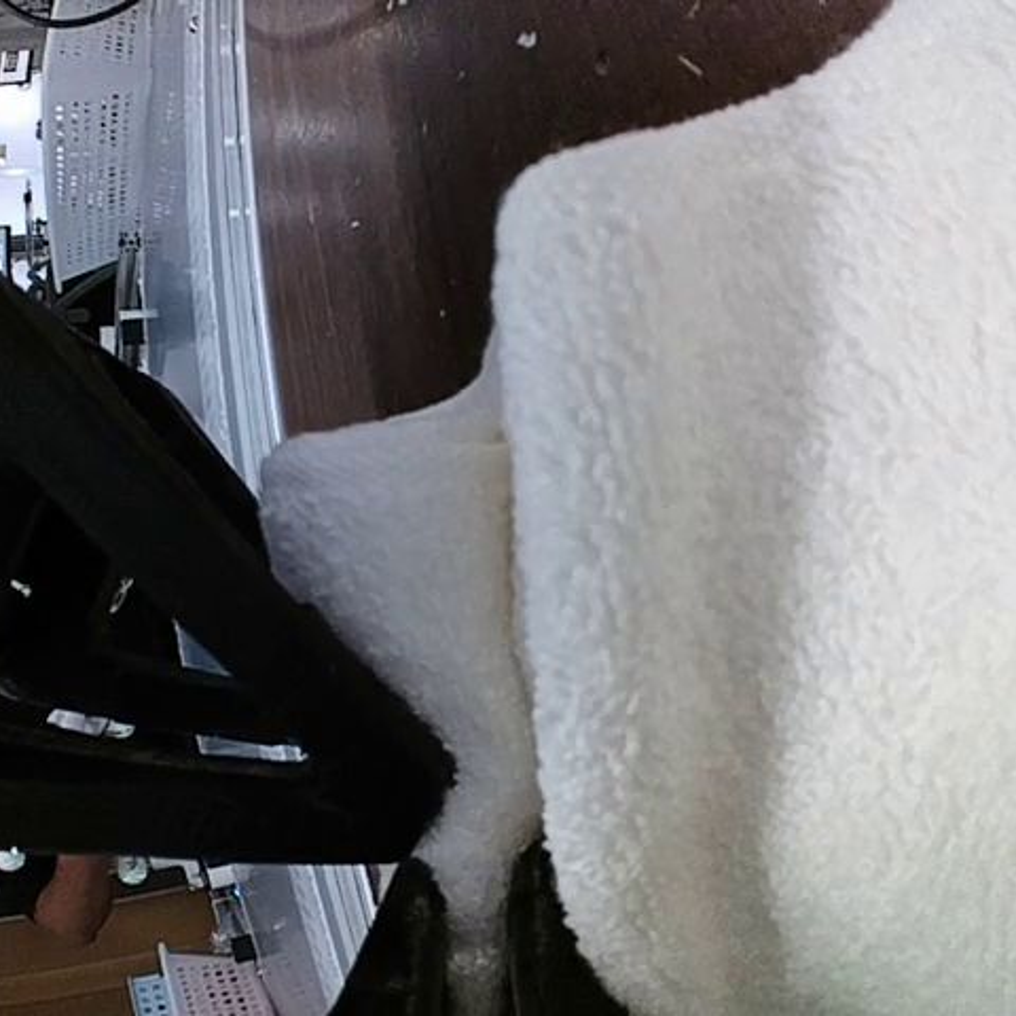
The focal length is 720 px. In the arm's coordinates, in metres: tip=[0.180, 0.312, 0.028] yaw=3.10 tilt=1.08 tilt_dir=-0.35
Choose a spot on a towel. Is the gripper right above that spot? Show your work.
Towel: pixel (811, 365)
Where the gripper would land: (580, 849)
Error right in the image ≈ 0.036 m
Error up in the image ≈ 0.071 m
Image right, in the arm's axes = (cos(yaw), sin(yaw)) = (cos(3.10), sin(3.10)) = (-0.999, 0.042)
Image up, in the arm's axes = (-sin(yaw), cos(yaw)) = (-0.042, -0.999)
Move = error right × image right + error up × image up = 0.036 × (-0.999, 0.042) + 0.071 × (-0.042, -0.999) = (-0.039, -0.069) m
Target = tip + move = (0.180, 0.312) + (-0.039, -0.069) = (0.141, 0.243) m
Distance to move = √((-0.039)² + (-0.069)²) = 0.079 m
Lined up (within 0.02 m)? 0.079 ≥ 0.02, so no
